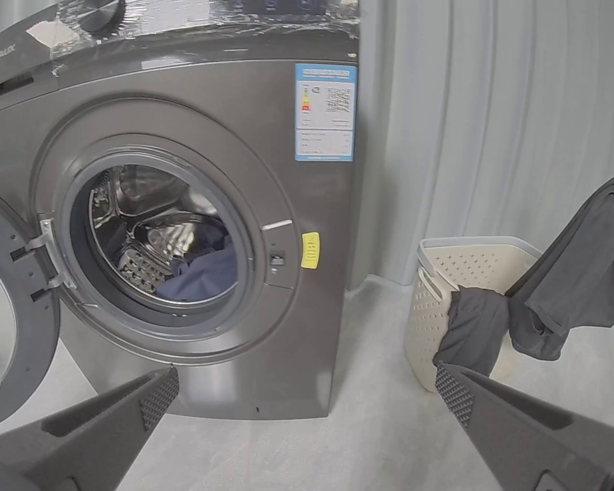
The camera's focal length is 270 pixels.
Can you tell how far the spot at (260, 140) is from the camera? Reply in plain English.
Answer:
The camera's distance to the spot at (260, 140) comes out to 0.297 m.
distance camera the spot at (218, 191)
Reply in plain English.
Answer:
Seen from the camera, the spot at (218, 191) lies at a depth of 0.327 m.
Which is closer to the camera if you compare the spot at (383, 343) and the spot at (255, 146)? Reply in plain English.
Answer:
Looking at the spot at (383, 343) and the spot at (255, 146), what sits nearer the lens is the spot at (255, 146).
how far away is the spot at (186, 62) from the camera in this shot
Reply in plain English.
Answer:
The distance from the camera to the spot at (186, 62) is 0.245 m.
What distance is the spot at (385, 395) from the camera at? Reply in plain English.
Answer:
Looking through the camera, the spot at (385, 395) is about 0.661 m away.
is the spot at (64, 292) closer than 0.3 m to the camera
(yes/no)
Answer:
no
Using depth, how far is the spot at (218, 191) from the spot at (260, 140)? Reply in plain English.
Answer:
The spot at (260, 140) lies at a distance from the spot at (218, 191) of about 0.084 m.
